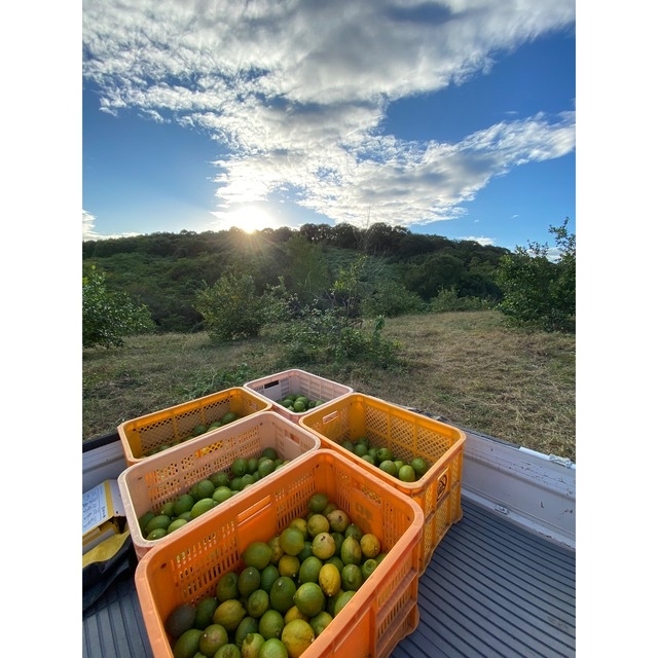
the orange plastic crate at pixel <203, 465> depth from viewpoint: 89 cm
